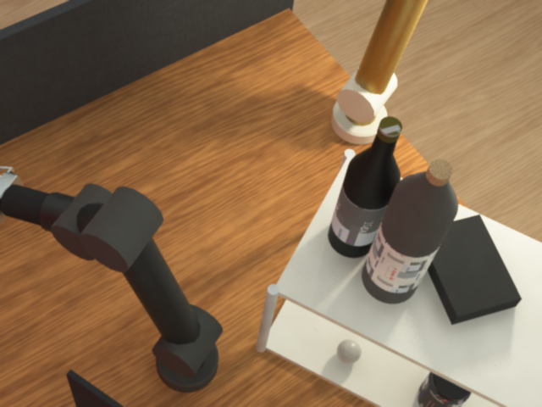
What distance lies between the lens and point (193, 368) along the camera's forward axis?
139.3 cm

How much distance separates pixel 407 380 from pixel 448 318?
0.748 ft

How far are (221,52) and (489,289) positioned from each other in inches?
32.26

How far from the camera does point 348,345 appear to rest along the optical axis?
1511 millimetres

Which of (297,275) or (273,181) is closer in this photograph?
(297,275)

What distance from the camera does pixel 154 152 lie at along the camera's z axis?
1737 mm

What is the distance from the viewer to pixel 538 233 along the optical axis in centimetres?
243.4

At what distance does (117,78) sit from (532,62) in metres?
1.488

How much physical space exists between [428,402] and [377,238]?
359 millimetres

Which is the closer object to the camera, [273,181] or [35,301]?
[35,301]

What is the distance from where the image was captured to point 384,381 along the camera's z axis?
1.529 meters

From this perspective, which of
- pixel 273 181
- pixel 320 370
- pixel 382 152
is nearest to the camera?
pixel 382 152

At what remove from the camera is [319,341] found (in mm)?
1556

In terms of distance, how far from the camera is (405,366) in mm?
1546

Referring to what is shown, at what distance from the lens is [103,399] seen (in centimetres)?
101.3

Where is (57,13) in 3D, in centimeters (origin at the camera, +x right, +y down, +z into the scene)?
(-36.9, -32.8, 153.6)

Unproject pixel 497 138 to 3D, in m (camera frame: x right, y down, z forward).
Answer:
(0.657, -0.188, 2.586)
